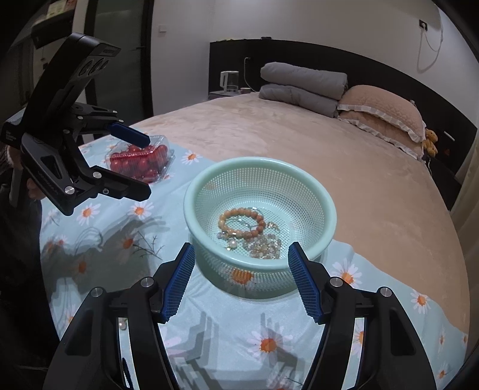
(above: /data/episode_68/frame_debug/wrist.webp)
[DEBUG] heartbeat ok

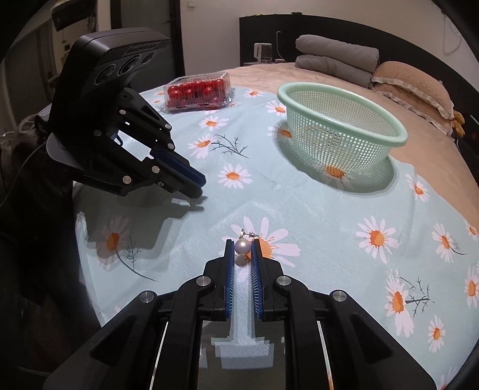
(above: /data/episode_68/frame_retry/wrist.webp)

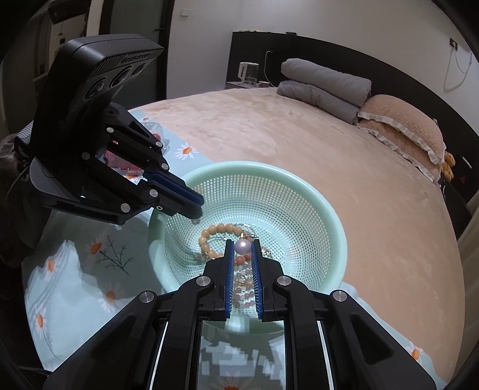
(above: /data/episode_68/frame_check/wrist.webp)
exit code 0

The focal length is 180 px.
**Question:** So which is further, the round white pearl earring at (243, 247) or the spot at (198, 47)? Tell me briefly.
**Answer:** It's the spot at (198, 47).

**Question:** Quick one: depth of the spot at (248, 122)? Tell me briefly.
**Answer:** 0.574 m.

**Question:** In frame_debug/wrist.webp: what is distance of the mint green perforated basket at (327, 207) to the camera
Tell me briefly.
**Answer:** I'd say 0.242 m.

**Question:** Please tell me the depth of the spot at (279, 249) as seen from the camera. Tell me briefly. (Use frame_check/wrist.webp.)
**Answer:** It's about 0.244 m away.

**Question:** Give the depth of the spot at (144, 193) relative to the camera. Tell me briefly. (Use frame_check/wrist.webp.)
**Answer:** About 0.124 m from the camera.

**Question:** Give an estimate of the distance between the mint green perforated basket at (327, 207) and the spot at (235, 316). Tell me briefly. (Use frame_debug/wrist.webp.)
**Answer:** It comes to 0.191 m.

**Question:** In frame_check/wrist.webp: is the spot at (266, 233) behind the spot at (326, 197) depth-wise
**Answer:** nope

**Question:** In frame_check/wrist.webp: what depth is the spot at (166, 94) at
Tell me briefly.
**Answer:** I'd estimate 1.583 m.

